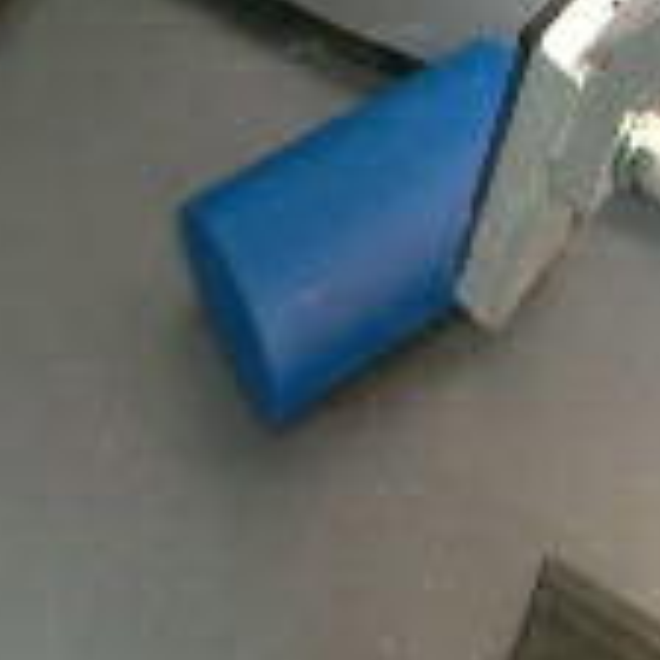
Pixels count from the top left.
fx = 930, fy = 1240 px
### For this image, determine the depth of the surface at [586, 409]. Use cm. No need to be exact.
The surface at [586, 409] is at a depth of 26 cm.

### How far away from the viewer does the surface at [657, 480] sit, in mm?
The surface at [657, 480] is at a depth of 251 mm.

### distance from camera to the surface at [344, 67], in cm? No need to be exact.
The surface at [344, 67] lies at roughly 31 cm from the camera.

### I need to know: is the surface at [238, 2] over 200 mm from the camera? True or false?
true

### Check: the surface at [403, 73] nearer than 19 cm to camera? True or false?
false

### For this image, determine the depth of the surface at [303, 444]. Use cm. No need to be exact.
From the viewpoint of this photo, the surface at [303, 444] is 24 cm away.

